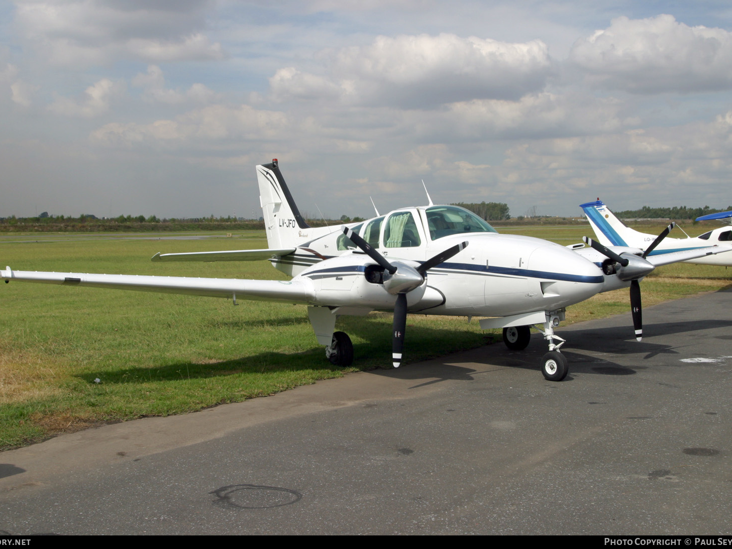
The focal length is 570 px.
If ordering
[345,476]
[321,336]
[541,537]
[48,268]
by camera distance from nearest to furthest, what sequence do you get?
[541,537] < [345,476] < [321,336] < [48,268]

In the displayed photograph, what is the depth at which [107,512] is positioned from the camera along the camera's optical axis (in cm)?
427

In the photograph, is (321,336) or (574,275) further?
(321,336)

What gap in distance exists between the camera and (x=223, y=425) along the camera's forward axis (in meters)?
6.54

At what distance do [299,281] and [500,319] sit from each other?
3.31 metres

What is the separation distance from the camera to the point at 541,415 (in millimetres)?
6734

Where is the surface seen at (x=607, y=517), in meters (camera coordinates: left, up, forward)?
(-1.74, -1.75, 4.13)

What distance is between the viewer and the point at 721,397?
7380mm

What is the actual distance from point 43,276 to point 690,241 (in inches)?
892

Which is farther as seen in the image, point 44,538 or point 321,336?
point 321,336

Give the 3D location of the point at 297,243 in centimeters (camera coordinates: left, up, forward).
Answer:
(166, 76, 1376)

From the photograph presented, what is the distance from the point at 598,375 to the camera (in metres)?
8.69

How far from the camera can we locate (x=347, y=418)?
6752mm

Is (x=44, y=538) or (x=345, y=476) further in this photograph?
(x=345, y=476)

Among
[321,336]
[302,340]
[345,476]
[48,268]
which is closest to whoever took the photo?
[345,476]

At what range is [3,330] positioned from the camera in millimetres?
12831

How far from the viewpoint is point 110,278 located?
8.33m

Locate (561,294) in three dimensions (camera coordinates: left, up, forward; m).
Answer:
(-2.80, -0.28, 8.14)

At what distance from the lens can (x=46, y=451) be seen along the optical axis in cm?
573

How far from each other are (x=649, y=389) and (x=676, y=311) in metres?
9.38

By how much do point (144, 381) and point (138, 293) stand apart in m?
12.9

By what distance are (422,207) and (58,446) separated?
6.40m

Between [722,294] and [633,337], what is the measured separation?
407 inches
